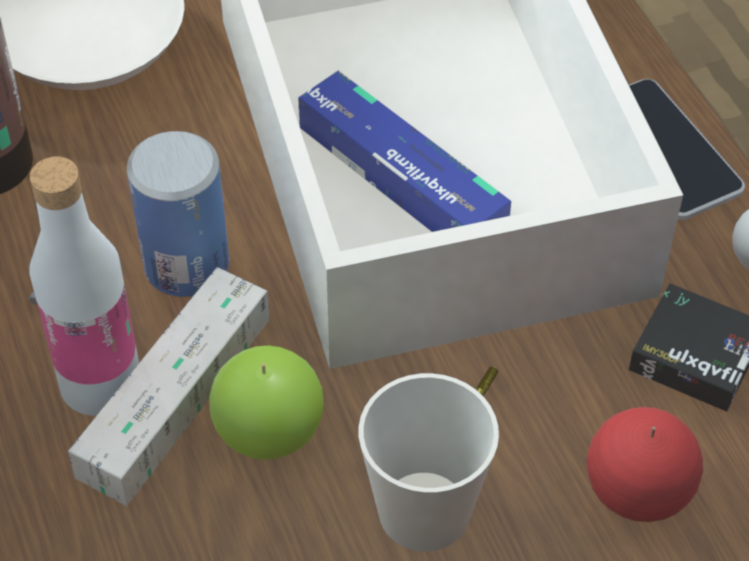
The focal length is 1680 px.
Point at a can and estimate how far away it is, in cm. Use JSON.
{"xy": [178, 211], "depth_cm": 119.6}
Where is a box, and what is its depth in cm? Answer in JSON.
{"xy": [396, 157], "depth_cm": 131.4}
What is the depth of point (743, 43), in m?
2.532
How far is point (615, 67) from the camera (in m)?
1.265
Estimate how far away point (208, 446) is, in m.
1.200
